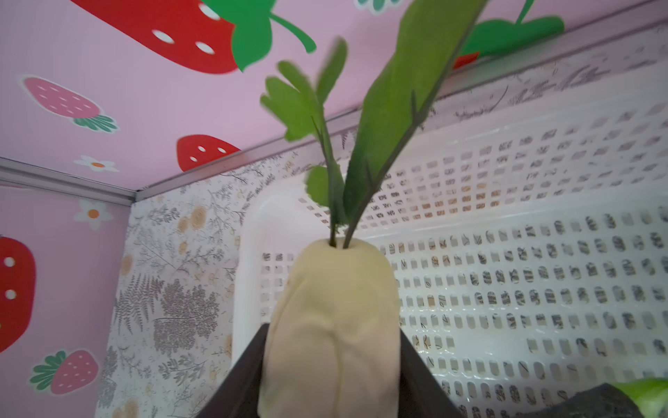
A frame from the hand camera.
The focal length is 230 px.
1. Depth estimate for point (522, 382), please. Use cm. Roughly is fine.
Around 18 centimeters
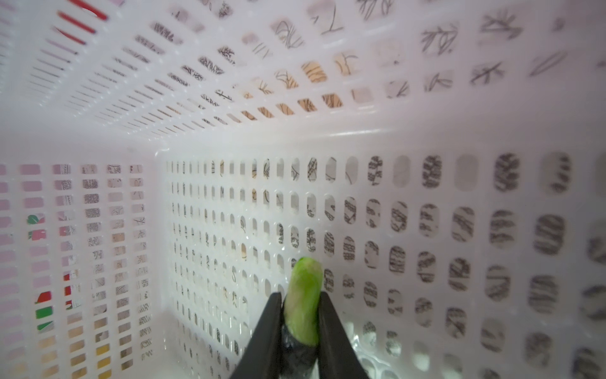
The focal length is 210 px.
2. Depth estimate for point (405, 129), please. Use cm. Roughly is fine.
Around 8 centimeters
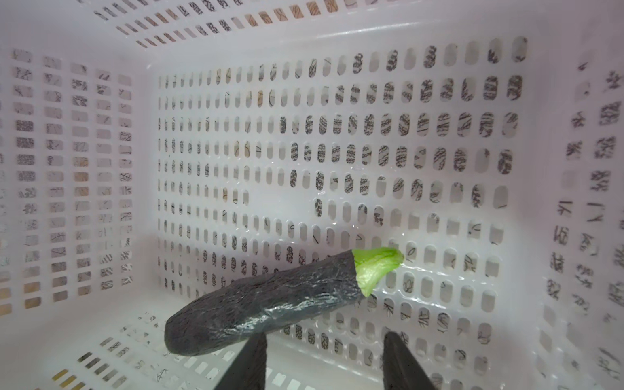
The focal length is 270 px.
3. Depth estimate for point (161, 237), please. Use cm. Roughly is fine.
Around 26 centimeters
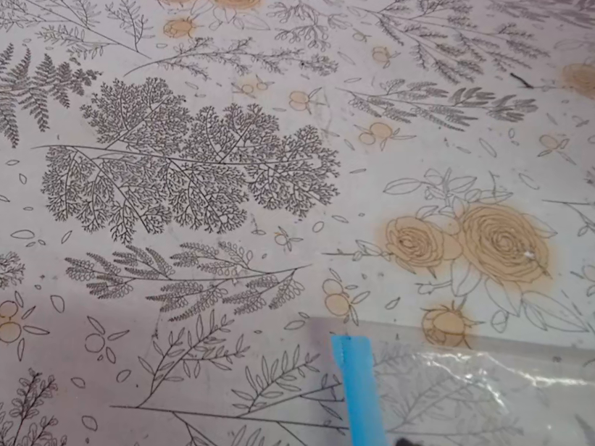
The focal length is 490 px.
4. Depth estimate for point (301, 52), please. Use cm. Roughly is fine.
Around 32 centimeters
